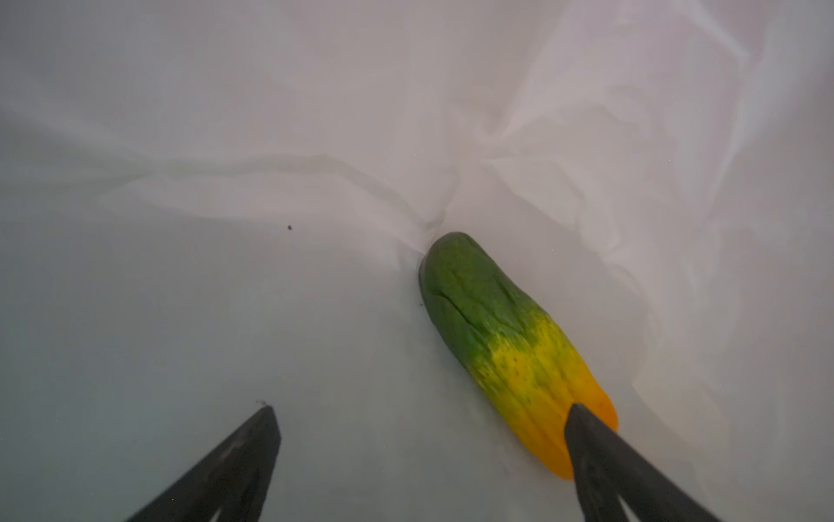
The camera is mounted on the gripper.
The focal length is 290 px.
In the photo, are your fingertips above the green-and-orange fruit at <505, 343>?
No.
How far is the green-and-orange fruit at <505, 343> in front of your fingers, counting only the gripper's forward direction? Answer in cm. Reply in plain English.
Counting only the direction the gripper points, the green-and-orange fruit at <505, 343> is ahead of the jaw tips by 4.1cm.
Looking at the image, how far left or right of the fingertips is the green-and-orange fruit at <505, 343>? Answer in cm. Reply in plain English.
With respect to the gripper tips, the lateral displacement of the green-and-orange fruit at <505, 343> is 4.1cm right.
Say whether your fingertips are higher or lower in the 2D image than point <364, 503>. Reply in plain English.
In the 2D image, the fingertips appear higher than point <364, 503>.
